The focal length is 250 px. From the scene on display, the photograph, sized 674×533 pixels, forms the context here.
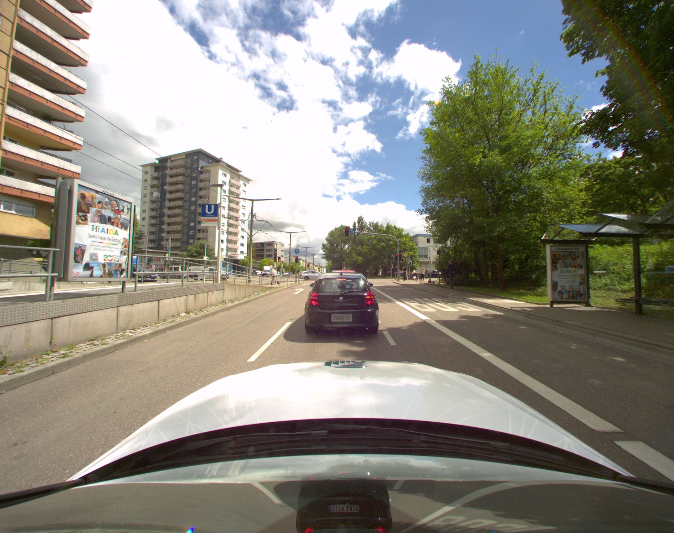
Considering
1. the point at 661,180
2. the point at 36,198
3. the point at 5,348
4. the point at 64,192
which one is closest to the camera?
the point at 5,348

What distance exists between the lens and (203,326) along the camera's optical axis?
6703 millimetres

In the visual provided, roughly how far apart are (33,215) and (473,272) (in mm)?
40848

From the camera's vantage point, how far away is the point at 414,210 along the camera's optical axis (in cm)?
1660

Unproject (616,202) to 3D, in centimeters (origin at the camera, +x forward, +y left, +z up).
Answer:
(2312, -2520, 564)

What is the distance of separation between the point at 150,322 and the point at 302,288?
13.5 metres

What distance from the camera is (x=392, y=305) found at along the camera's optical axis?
10.2m

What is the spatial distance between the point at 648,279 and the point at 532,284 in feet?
18.9

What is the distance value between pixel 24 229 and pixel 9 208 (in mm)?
2716

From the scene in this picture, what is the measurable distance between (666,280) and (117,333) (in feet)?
62.0

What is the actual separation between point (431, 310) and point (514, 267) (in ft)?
58.7

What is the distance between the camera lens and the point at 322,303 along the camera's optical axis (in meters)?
5.42

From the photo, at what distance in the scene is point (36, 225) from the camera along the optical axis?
2194cm

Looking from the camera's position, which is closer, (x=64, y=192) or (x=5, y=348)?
(x=5, y=348)

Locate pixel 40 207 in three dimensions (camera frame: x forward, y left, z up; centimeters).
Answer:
(2223, 2652, 496)

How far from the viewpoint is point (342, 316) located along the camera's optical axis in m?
5.51

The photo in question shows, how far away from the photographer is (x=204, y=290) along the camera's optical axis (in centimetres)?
894

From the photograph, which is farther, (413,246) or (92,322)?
(413,246)

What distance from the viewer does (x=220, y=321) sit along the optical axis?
290 inches

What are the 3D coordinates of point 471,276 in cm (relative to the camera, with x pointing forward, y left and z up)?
(2021, -1040, -92)

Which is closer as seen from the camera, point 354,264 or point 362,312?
point 362,312

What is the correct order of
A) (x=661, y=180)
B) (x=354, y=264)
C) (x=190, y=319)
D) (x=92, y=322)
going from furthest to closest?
(x=354, y=264) > (x=661, y=180) > (x=190, y=319) > (x=92, y=322)

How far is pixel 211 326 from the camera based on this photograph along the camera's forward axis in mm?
6618
